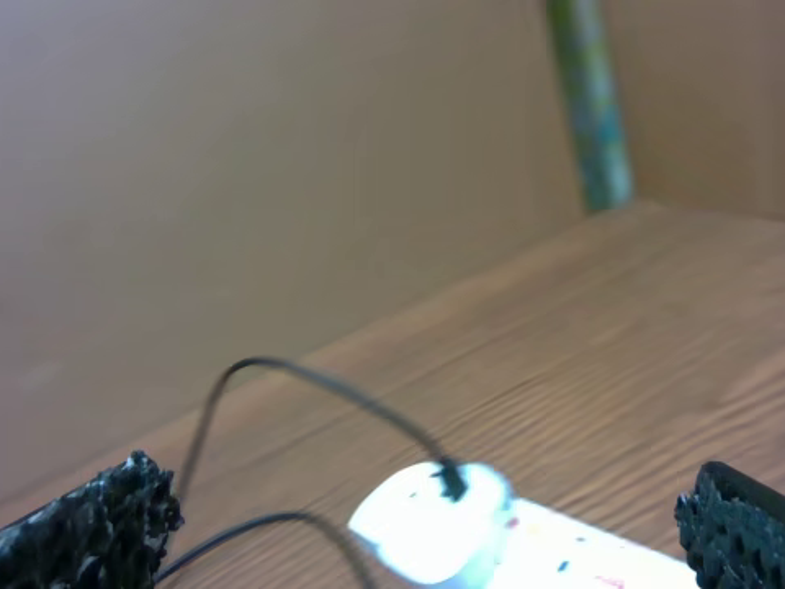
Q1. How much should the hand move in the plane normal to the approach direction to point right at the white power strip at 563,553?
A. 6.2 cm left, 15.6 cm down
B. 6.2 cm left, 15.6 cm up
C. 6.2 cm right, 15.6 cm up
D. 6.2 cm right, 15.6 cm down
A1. D.

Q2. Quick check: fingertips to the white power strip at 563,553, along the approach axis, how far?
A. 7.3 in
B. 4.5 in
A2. B.

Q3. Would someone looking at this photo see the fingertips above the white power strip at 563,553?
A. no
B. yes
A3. B.

